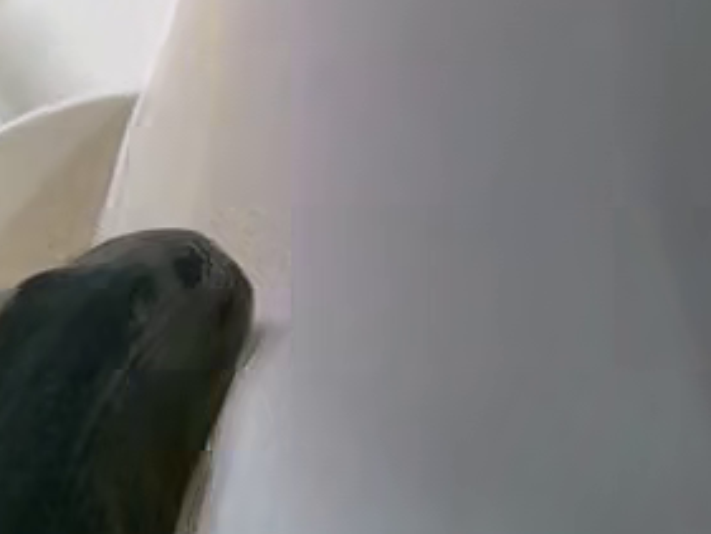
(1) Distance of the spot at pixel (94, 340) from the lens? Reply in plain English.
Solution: I'd say 71 millimetres.
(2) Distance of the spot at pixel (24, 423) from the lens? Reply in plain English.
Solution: I'd say 64 millimetres.
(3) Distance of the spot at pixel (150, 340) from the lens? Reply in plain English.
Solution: I'd say 76 millimetres.
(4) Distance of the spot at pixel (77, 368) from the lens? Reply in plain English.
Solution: I'd say 68 millimetres.
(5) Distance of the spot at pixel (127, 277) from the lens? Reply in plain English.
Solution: I'd say 80 millimetres.
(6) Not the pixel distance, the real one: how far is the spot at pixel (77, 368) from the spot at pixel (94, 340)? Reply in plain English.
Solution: I get 3 millimetres.
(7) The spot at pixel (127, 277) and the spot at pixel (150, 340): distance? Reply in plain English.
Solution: Around 6 millimetres.
